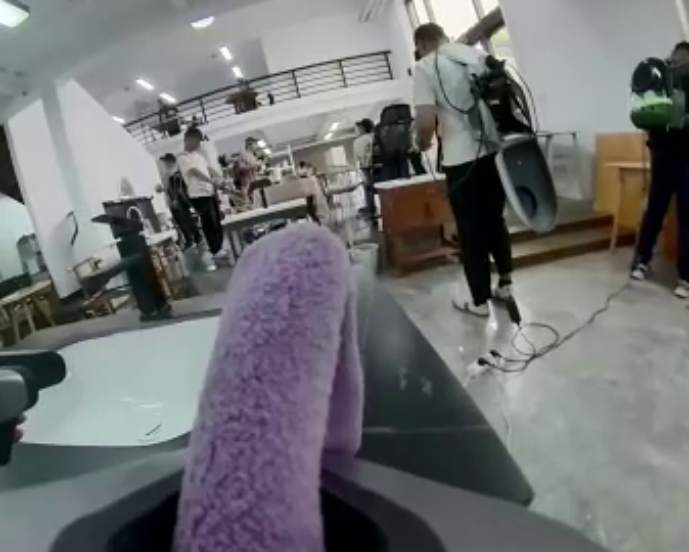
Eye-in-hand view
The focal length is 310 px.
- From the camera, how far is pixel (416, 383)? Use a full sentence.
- Pixel (416, 383) is at a depth of 0.26 m.
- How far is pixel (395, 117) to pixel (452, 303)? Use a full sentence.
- The 3D distance between pixel (395, 117) and pixel (452, 303) comes to 1.79 m.
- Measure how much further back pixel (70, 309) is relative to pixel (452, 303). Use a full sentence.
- Relative to pixel (452, 303), pixel (70, 309) is further back by 0.36 m.
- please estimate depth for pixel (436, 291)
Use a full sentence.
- The camera depth at pixel (436, 291) is 2.39 m.
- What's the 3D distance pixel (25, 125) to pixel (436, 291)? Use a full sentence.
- Measured point to point, pixel (25, 125) and pixel (436, 291) are 4.81 m apart.
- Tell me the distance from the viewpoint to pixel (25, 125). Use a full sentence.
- Pixel (25, 125) is at a depth of 2.23 m.
